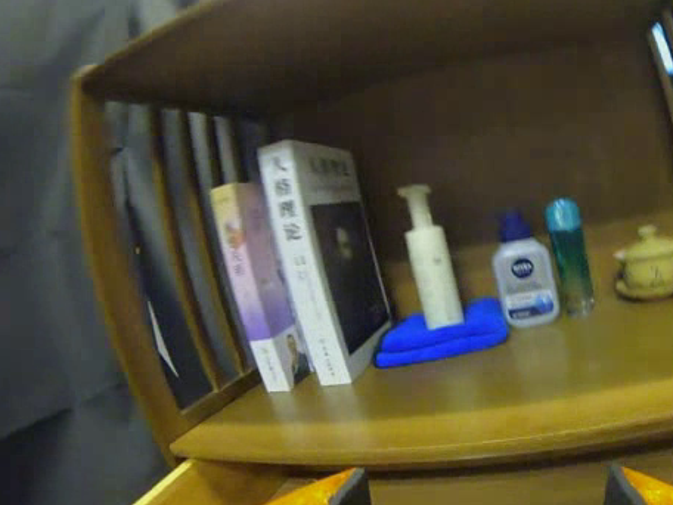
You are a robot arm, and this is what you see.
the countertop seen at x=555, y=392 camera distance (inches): 11.8
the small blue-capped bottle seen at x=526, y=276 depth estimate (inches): 18.4
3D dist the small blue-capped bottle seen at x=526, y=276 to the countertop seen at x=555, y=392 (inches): 7.6
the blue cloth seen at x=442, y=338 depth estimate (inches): 18.0
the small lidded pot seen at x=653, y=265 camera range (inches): 16.3
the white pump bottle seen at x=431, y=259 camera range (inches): 20.3
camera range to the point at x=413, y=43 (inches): 19.0
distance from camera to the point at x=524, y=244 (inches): 18.3
